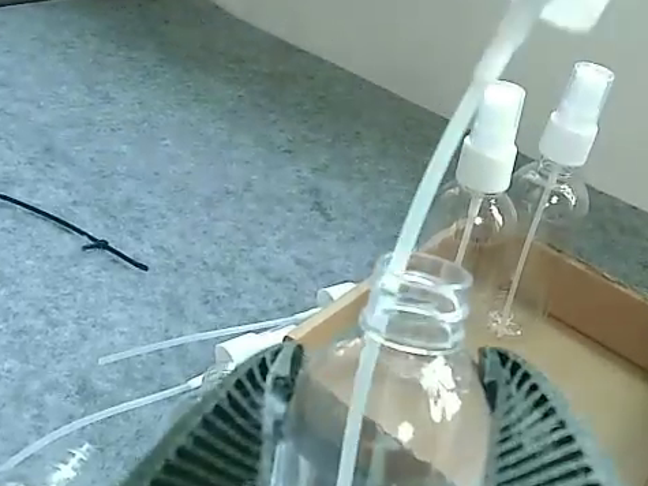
[request] Figure out the length of the spray top fitted at (568, 138).
[A] 2.5 centimetres
[B] 4.4 centimetres
[reply] B
[request] For the box and the spray top fitted at (568, 138), whose distance to the camera is larger?
[A] the box
[B] the spray top fitted
[reply] A
